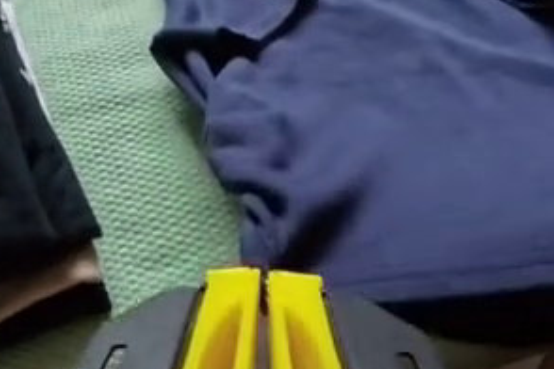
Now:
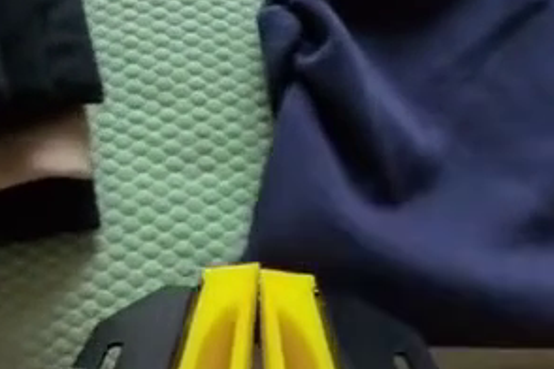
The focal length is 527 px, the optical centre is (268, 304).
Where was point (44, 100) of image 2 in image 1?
[73, 240]
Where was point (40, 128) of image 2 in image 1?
[72, 256]
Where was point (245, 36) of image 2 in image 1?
[176, 183]
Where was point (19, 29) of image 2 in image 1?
[53, 205]
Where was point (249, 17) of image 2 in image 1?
[177, 171]
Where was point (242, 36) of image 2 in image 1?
[174, 183]
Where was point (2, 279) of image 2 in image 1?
[60, 350]
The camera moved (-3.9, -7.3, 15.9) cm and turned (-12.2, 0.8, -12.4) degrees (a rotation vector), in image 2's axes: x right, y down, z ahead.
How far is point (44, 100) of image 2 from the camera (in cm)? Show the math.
Same point in image 1: (73, 240)
Lens distortion: too large to triangulate
Depth ~ 18.3 cm
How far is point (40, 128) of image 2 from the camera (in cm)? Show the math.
Same point in image 1: (72, 256)
Lens distortion: too large to triangulate
Depth ~ 19.4 cm
